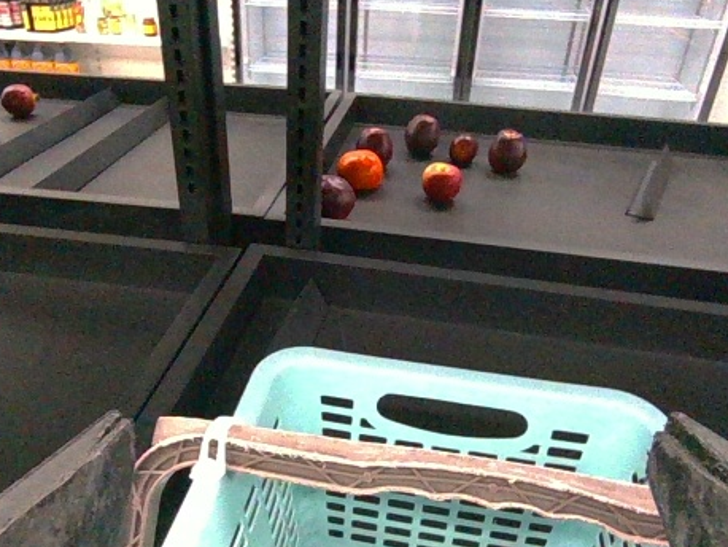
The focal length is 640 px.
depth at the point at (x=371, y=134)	139 cm
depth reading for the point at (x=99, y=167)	135 cm
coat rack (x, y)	no coat rack visible
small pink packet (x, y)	not in frame
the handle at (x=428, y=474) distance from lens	30 cm
